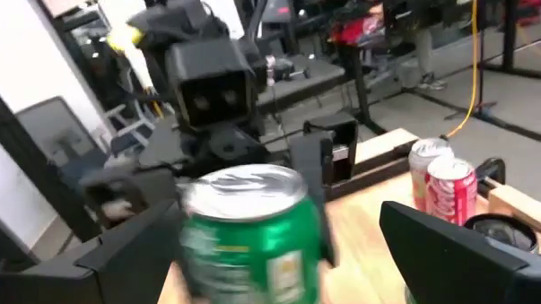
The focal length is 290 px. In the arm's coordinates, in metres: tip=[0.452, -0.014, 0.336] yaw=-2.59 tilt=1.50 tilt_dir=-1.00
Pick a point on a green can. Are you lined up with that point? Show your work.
Green can: pixel (250, 237)
Where the gripper would land if lowered straight down: (299, 243)
Gap right in the picture ≈ -0.017 m
Gap up in the picture ≈ 0.000 m
Picture right, in the arm's axes = (cos(yaw), sin(yaw)) = (cos(-2.59), sin(-2.59)) = (-0.852, -0.524)
Picture up, in the arm's axes = (-sin(yaw), cos(yaw)) = (0.524, -0.852)
Move = gap right × picture right + gap up × picture up = -0.017 × (-0.852, -0.524) + 0.000 × (0.524, -0.852) = (0.014, 0.009) m
Goal = tip + move = (0.452, -0.014) + (0.014, 0.009) = (0.466, -0.005) m
Distance to move = √(0.014² + 0.009²) = 0.017 m
Lined up (within 0.02 m)? 0.017 < 0.02, so yes
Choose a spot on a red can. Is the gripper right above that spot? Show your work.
Red can: pixel (452, 182)
Where the gripper would land if lowered straight down: (299, 243)
Gap right in the picture ≈ 0.202 m
Gap up in the picture ≈ 0.258 m
Picture right, in the arm's axes = (cos(yaw), sin(yaw)) = (cos(-2.59), sin(-2.59)) = (-0.852, -0.524)
Picture up, in the arm's axes = (-sin(yaw), cos(yaw)) = (0.524, -0.852)
Move = gap right × picture right + gap up × picture up = 0.202 × (-0.852, -0.524) + 0.258 × (0.524, -0.852) = (-0.037, -0.326) m
Goal = tip + move = (0.452, -0.014) + (-0.037, -0.326) = (0.415, -0.340) m
Distance to move = √((-0.037)² + (-0.326)²) = 0.328 m
Lined up (within 0.02 m)? 0.328 ≥ 0.02, so no
